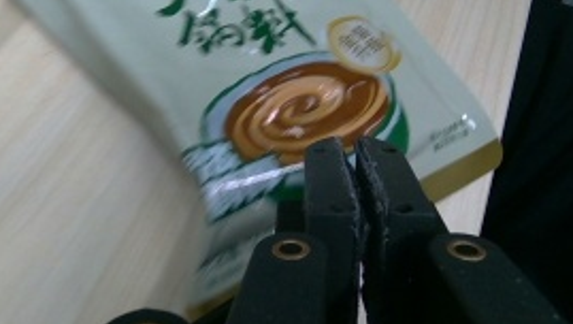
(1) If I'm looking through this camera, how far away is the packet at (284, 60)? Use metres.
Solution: 0.156 m
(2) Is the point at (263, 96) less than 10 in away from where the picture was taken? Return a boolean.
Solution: true
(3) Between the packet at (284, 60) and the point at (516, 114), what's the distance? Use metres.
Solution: 0.172 m
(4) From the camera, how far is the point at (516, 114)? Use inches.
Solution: 10.3 in
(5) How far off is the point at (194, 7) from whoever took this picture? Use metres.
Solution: 0.163 m
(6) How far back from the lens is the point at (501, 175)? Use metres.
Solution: 0.253 m
